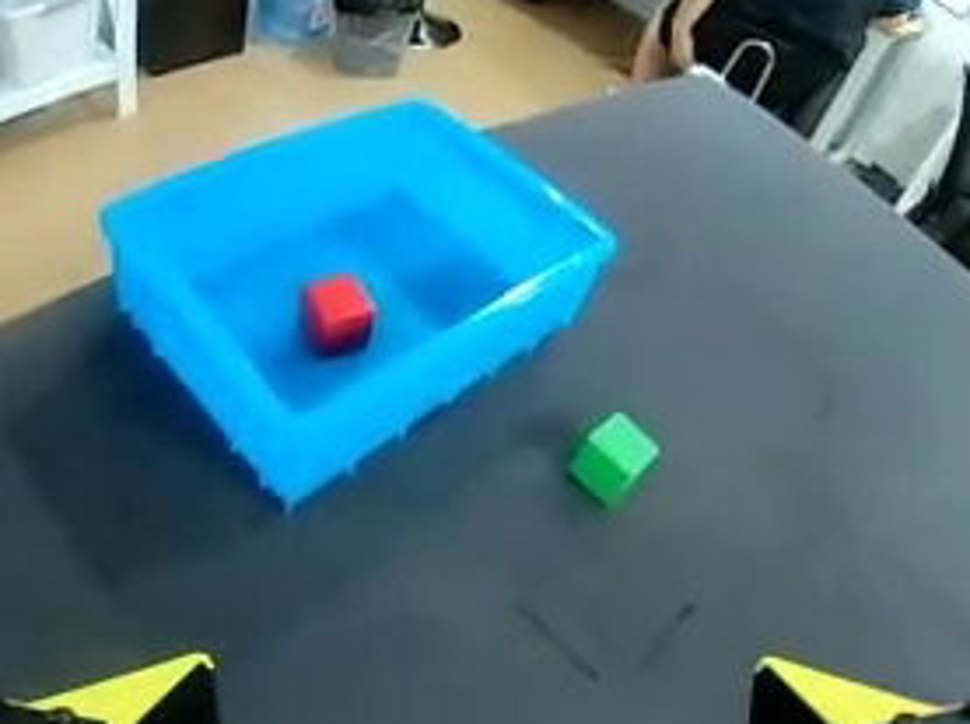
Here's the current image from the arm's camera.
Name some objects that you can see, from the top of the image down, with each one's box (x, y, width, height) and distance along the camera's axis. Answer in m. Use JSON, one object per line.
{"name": "blue plastic bin", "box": [102, 101, 514, 406], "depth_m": 0.462}
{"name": "red cube", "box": [301, 273, 74, 84], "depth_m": 0.363}
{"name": "green cube", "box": [571, 413, 87, 94], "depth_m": 0.358}

